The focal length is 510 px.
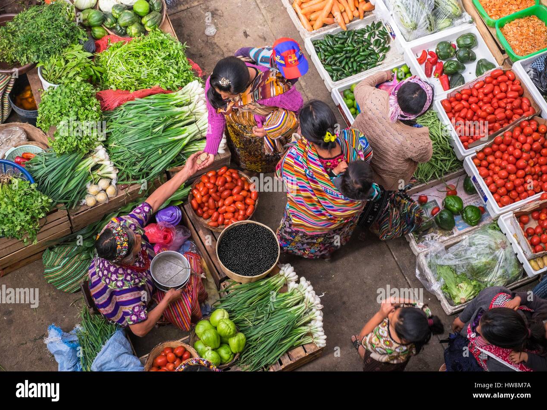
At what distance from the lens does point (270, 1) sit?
584cm

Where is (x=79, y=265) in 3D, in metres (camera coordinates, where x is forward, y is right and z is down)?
(4.35, -1.65, 0.51)

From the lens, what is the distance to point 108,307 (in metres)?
3.46

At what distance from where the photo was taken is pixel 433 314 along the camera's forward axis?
4.51 m

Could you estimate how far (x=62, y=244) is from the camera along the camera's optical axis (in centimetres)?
432

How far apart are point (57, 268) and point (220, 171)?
1.59m

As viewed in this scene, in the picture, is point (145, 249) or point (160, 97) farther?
point (160, 97)

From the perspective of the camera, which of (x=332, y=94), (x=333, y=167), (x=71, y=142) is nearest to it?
(x=333, y=167)

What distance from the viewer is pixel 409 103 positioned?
3366 mm

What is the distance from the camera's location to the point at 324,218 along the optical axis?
11.8 feet

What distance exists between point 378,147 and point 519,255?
177 centimetres

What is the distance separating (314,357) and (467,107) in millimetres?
2659

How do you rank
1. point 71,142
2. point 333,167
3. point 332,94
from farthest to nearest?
point 332,94
point 71,142
point 333,167

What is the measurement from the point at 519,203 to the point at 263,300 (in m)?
2.40

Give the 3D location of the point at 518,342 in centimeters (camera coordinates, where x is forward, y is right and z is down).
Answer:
(307, 147, 82)

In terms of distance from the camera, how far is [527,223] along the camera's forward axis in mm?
4419

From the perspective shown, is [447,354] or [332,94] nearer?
[447,354]

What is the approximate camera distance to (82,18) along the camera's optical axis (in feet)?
16.1

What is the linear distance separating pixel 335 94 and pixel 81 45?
2402mm

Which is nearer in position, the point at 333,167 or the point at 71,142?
the point at 333,167

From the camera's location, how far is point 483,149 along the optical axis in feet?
15.1

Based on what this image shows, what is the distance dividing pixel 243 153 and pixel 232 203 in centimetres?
53

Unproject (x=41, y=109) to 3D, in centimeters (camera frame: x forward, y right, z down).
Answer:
(425, -192, -80)
